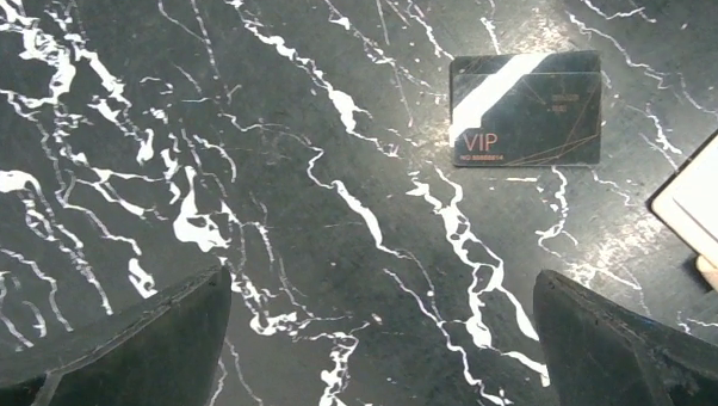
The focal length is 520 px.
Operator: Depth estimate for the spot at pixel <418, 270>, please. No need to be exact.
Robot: Around 320 millimeters.
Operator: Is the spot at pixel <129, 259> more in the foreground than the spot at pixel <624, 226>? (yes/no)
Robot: No.
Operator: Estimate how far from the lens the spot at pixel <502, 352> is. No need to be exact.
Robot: Around 311 millimeters.
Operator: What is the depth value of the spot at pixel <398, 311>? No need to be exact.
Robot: Around 322 millimeters.
